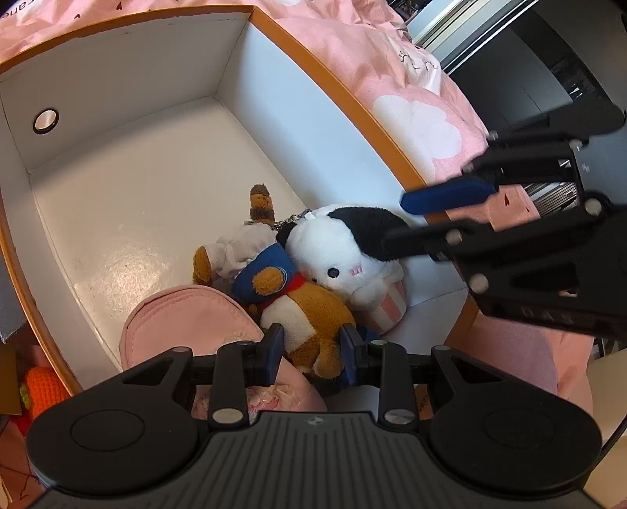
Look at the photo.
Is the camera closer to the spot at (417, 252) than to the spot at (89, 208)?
Yes.
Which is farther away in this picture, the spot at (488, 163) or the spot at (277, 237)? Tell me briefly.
The spot at (277, 237) is the more distant one.
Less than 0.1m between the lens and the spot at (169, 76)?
No.
